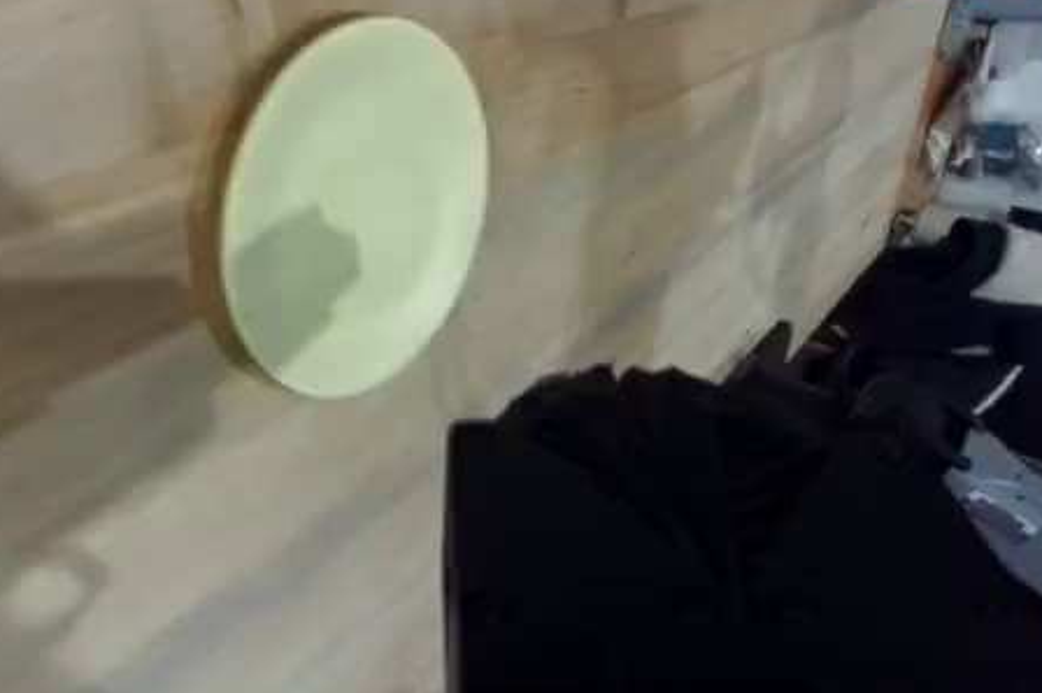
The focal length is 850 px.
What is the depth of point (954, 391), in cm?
184.2
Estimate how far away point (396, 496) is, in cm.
32.7
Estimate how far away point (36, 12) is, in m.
0.170
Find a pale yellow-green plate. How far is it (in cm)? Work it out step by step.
Pixel: (354, 196)
Edge pixels: (306, 394), (400, 19)
Size in pixels = √((400 − 306)² + (394 − 19)²) = 387 px
Physical size ≈ 11.4 cm
Distance from the camera = focal length × physical size ÷ size in pixels = 850 × 11.4 ÷ 387 = 25.0 cm
